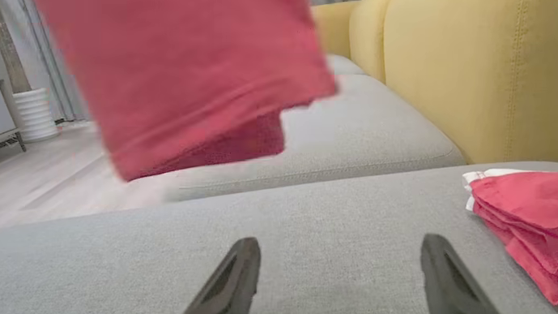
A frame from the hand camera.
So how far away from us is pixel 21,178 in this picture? Depth: 90.3 inches.
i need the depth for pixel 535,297 Approximately 9.0 inches.
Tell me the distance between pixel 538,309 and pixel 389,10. approx 56.1 inches
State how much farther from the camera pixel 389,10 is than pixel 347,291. My estimate is 47.8 inches.
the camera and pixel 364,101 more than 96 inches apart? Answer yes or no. No
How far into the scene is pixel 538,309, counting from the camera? I'd say 8.6 inches.
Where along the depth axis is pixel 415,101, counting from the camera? Depth: 43.5 inches.
